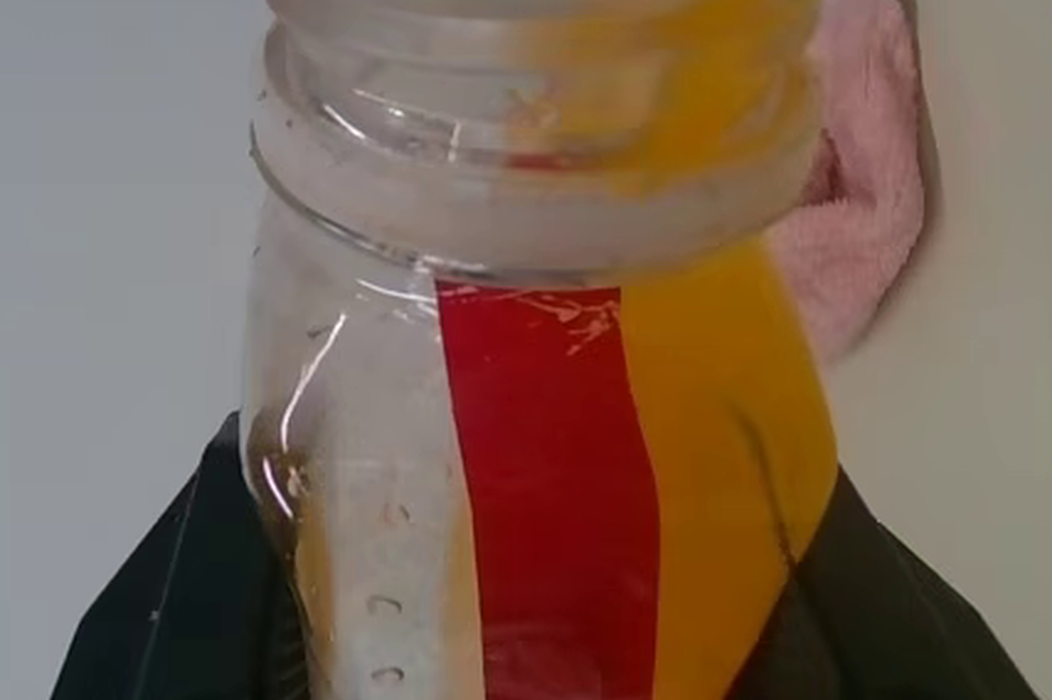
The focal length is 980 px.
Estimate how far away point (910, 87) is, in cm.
34.8
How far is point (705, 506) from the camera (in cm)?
6.4
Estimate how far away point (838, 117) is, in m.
0.36
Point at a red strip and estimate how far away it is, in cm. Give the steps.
Location: (560, 479)
Endpoints: (481, 603), (655, 590)
Size in the image = √((655 - 481)² + (603 - 590)²) = 174 px
Physical size ≈ 1.1 cm
Depth = focal length · physical size / size in the image = 980 · 1.1 / 174 = 6.2 cm
